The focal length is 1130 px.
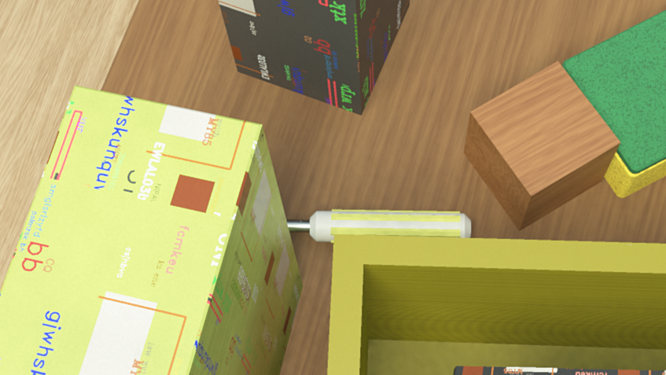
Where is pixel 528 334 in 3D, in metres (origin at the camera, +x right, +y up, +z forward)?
(0.086, -0.064, 0.495)

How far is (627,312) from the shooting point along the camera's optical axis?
0.453m

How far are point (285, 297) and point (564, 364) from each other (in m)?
0.132

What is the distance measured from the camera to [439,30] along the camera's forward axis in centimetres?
57.6

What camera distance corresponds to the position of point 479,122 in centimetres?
50.5

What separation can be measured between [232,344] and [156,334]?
5.7 cm

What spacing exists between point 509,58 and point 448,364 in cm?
16.0

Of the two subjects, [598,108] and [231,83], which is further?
[231,83]

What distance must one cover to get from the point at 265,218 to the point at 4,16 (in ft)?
4.005

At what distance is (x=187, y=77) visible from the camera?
573 mm

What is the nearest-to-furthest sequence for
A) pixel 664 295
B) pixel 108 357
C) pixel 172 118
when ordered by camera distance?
pixel 108 357, pixel 172 118, pixel 664 295

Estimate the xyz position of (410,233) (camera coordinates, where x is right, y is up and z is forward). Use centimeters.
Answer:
(3.6, -2.1, 52.3)

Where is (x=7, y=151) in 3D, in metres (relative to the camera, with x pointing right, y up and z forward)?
(-0.417, 0.046, 1.448)

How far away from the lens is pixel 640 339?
49.4cm

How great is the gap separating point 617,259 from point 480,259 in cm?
4.9

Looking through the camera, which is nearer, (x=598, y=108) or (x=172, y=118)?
(x=172, y=118)

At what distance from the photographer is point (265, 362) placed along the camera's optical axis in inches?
18.37

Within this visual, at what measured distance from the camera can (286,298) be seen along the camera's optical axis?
48.7 centimetres

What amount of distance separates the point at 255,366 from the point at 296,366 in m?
0.074

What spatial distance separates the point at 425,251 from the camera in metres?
0.409

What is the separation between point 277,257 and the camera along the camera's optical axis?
0.440 m

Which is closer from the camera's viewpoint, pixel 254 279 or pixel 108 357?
pixel 108 357

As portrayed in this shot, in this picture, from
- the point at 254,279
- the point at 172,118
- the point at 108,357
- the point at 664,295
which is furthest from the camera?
the point at 664,295
